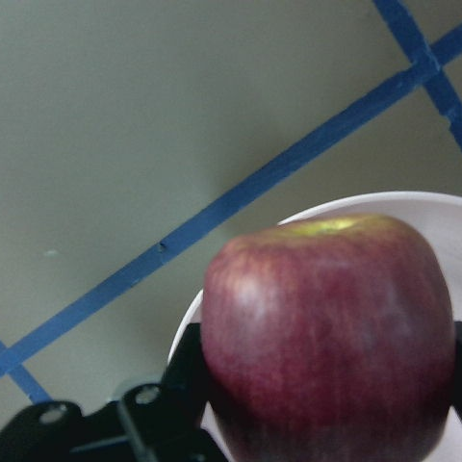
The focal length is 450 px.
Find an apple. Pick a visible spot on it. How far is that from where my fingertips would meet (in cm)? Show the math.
Where the fingertips would meet: at (325, 338), depth ≈ 15.9 cm
Apple: at (328, 341), depth ≈ 10.7 cm
Forward = object depth − fingertip depth = 10.7 − 15.9 = -5.2 cm
Right of the fingertips ≈ -0.3 cm
Down from the fingertips ≈ -1.2 cm
Distance = √(forward² + right² + down²) = √((-5.2)² + (-0.3)² + (-1.2)²) = 5.3 cm
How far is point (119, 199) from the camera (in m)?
0.20
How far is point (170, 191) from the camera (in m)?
0.20
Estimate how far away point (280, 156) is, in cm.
19.1
